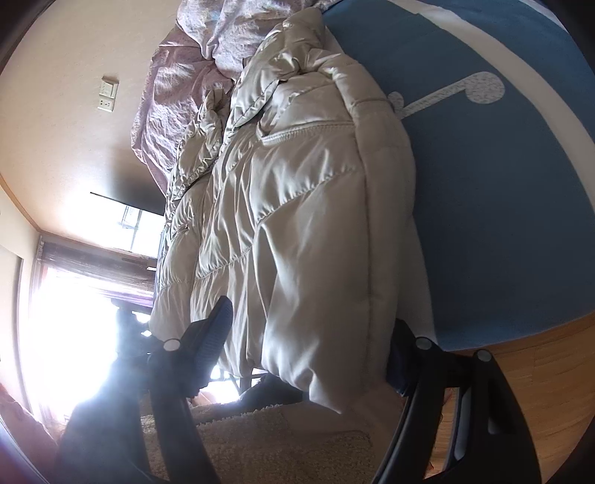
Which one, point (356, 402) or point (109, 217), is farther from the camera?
point (109, 217)

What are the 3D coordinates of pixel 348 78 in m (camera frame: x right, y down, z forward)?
(0.033, -0.106, 0.117)

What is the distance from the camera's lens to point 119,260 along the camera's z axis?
252.0 cm

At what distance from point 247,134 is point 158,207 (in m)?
1.290

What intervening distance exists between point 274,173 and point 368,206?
0.066 m

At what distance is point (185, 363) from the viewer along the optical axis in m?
0.068

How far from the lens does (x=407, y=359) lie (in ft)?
0.221

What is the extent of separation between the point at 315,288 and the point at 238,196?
0.141 metres

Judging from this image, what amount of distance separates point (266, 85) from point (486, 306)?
25.1 centimetres

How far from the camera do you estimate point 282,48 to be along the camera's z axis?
0.177m

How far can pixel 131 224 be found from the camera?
132.17 inches

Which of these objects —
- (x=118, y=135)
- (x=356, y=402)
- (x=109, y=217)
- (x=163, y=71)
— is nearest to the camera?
(x=356, y=402)

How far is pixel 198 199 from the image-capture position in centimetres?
32.9

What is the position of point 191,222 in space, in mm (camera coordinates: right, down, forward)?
(-164, -31, 328)

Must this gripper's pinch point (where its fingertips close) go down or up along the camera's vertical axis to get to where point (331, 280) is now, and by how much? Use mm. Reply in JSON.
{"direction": "up", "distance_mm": 23}

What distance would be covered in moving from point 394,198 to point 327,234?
0.031m

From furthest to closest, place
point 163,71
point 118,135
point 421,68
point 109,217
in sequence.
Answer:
1. point 109,217
2. point 118,135
3. point 163,71
4. point 421,68

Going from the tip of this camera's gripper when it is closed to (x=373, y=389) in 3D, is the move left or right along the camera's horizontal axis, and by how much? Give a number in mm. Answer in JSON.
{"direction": "right", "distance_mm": 30}

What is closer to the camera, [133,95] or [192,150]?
[192,150]

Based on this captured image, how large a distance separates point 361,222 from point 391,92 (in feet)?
0.422

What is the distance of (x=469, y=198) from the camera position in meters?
0.089

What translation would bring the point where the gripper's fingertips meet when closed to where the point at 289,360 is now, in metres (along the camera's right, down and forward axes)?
(-0.004, 0.011, -0.046)

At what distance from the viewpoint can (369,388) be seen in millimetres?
76

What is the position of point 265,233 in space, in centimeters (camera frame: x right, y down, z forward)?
(-1.5, -0.5, 11.3)

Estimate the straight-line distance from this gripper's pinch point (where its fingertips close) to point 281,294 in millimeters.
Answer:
39

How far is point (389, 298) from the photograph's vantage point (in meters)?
0.080

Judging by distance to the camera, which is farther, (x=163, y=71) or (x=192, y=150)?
(x=163, y=71)
